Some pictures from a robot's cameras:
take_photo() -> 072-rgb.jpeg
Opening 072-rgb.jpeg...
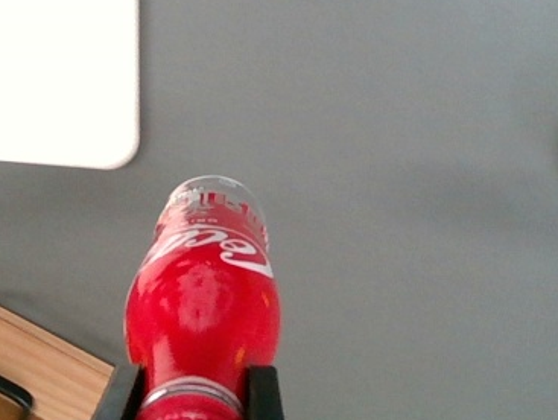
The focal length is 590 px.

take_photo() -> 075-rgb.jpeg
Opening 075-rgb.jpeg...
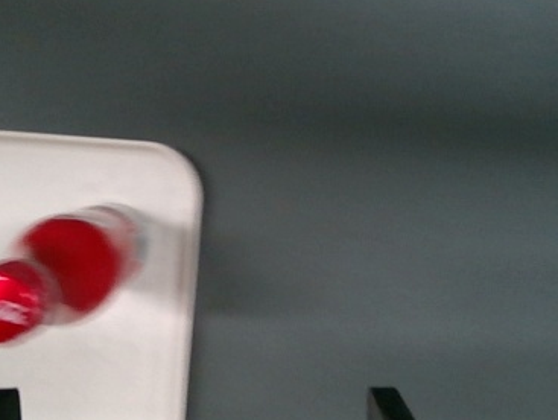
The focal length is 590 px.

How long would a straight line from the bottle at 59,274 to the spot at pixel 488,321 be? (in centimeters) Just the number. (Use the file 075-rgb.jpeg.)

29.0

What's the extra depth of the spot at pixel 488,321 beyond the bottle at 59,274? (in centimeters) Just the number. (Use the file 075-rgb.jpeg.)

16.4

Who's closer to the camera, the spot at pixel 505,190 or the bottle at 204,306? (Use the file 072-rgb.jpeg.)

bottle at 204,306

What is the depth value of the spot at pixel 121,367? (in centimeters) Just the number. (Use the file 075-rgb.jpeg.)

38.0

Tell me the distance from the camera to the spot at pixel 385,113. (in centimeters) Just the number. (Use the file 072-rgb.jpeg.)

53.2

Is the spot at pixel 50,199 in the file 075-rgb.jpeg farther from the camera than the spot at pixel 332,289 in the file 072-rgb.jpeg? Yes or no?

No

